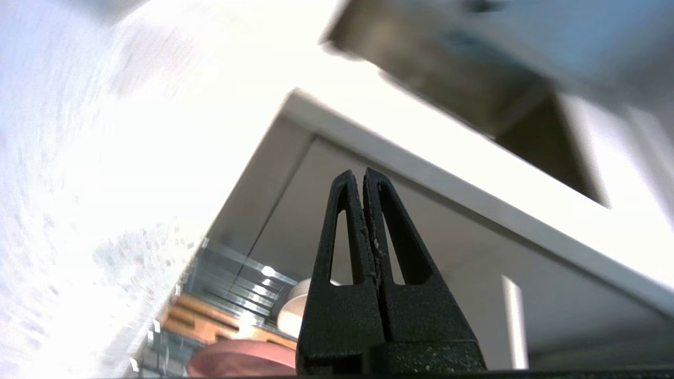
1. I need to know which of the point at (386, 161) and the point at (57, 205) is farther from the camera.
The point at (386, 161) is the farther one.
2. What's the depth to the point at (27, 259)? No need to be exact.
Depth: 19 cm.
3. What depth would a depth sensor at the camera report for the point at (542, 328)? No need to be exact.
The camera is 55 cm from the point at (542, 328).
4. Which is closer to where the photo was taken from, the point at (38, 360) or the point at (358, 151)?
That's the point at (38, 360).
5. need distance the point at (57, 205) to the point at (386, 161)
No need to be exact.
I get 28 cm.
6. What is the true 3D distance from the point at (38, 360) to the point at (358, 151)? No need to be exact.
Roughly 29 cm in a straight line.
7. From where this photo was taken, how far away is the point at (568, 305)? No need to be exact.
Close to 49 cm.
